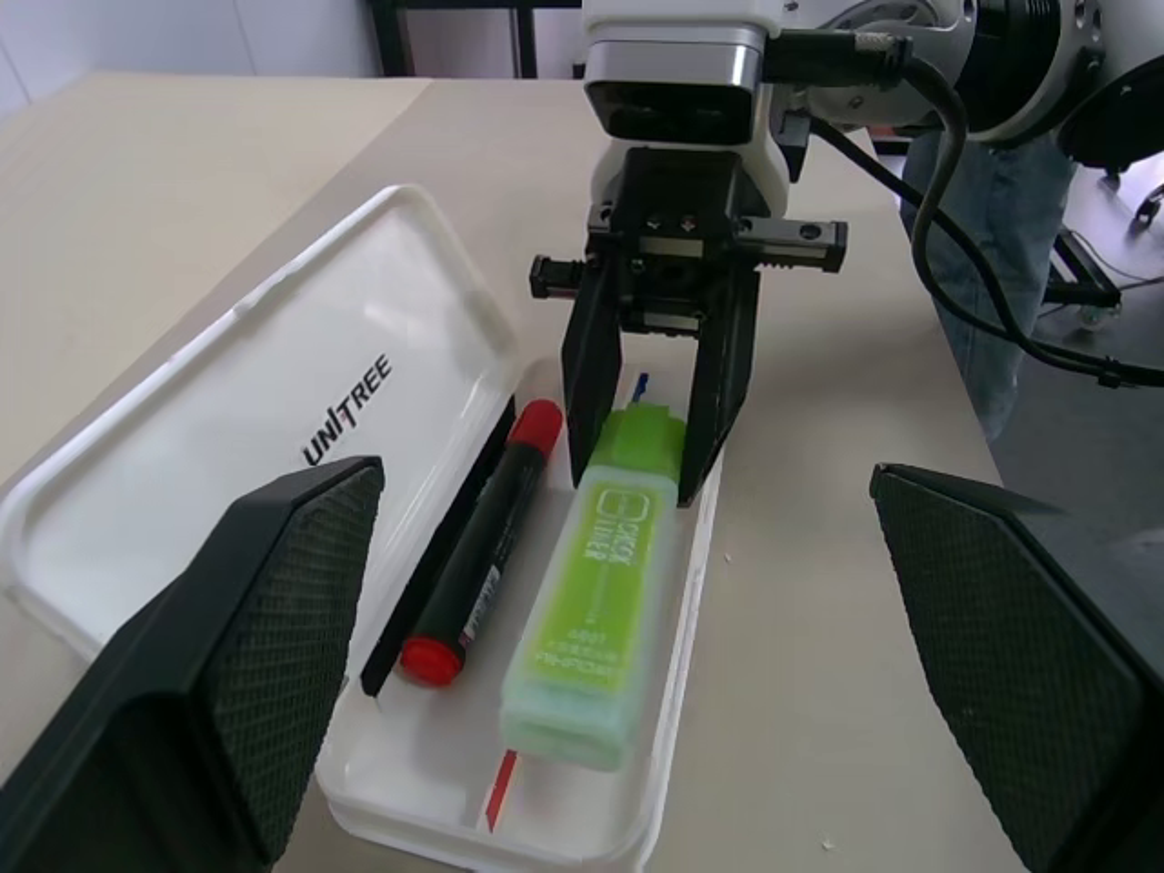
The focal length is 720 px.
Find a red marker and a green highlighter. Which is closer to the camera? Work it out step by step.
Red marker: at (475, 544), depth ≈ 24.0 cm
Green highlighter: at (599, 586), depth ≈ 17.6 cm
Compare the depths: 17.6 < 24.0
Closer to the camera: green highlighter
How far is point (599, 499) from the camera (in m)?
0.199
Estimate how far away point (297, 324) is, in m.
0.217
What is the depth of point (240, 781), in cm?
6.1
